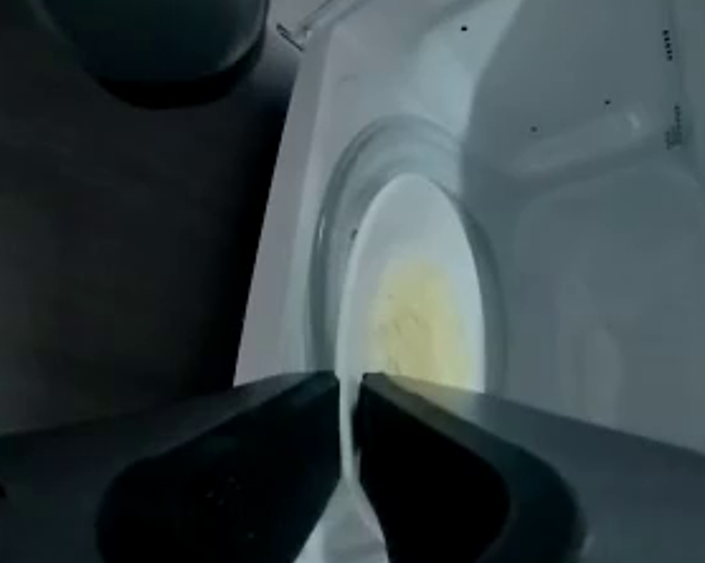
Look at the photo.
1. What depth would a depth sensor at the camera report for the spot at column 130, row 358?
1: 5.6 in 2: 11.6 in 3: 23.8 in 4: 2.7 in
1: 5.6 in
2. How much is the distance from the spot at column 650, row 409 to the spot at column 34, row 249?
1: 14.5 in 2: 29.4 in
1: 14.5 in
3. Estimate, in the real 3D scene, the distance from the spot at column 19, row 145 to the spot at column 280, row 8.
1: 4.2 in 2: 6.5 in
2: 6.5 in
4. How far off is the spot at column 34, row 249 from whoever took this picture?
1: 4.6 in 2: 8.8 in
1: 4.6 in
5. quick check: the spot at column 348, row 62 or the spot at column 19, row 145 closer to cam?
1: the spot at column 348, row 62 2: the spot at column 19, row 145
2: the spot at column 19, row 145
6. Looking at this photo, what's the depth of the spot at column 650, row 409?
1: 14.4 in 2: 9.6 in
2: 9.6 in
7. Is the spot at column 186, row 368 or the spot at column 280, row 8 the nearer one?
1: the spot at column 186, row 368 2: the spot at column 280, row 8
1: the spot at column 186, row 368
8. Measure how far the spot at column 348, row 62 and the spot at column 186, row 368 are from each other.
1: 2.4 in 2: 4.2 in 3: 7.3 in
3: 7.3 in
